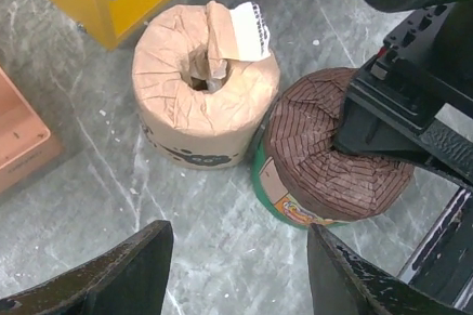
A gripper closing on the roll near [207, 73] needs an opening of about 10.7cm.
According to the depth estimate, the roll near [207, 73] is 34.6cm from the camera.
